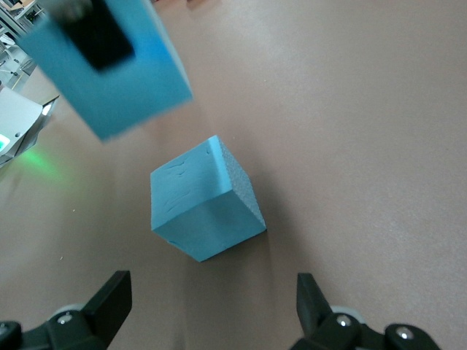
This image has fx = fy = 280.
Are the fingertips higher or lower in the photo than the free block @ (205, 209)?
In the photo, the fingertips appear lower than the free block @ (205, 209).
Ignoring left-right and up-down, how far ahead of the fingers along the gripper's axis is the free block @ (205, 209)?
The forward offset of the free block @ (205, 209) from the gripper's fingertips along the gripper's pointing direction is 0.028 meters.
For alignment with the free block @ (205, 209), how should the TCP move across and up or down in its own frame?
The in-plane displacement from the gripper axis to the free block @ (205, 209) amounts to 0.009 meters left and 0.035 meters up.
